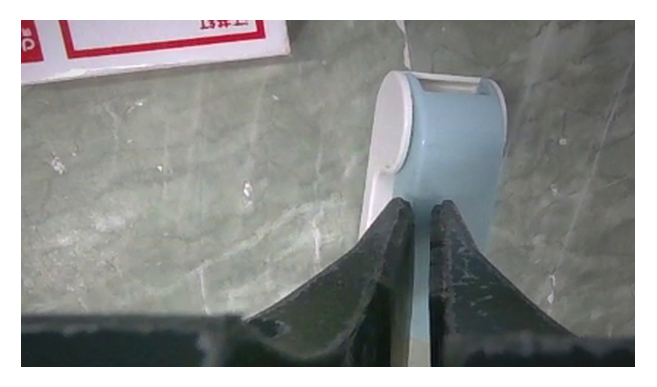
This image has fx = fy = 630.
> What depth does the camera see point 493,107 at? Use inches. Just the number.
5.8
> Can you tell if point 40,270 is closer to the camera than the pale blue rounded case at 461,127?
Nope.
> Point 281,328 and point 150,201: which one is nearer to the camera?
point 281,328
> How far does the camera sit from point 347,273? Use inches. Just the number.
4.0
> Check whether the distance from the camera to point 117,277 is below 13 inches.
Yep.
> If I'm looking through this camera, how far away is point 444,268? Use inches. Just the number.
3.9
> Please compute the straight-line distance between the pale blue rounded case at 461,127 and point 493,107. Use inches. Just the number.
0.4
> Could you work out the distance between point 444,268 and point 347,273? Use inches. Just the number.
0.6
